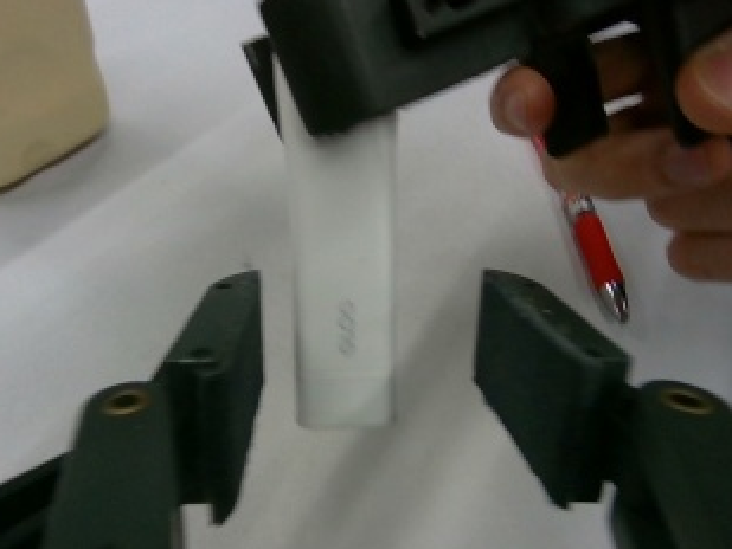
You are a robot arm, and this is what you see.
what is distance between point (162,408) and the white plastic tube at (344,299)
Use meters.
0.052 metres
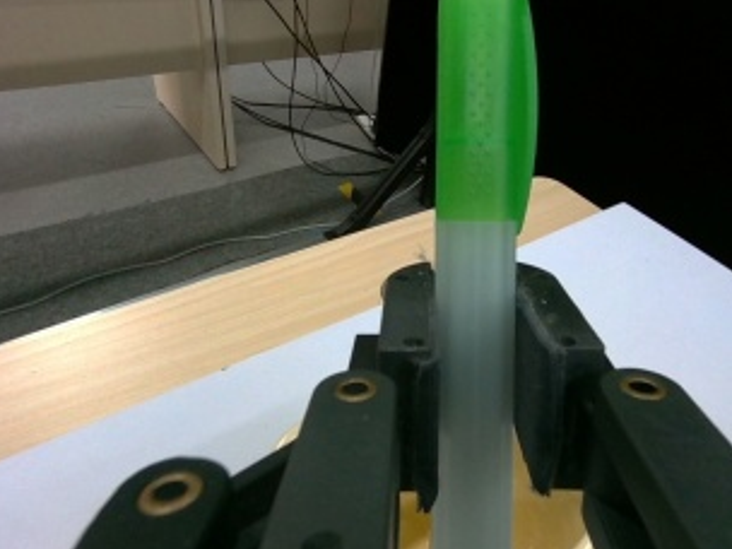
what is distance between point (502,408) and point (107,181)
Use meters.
1.747 metres
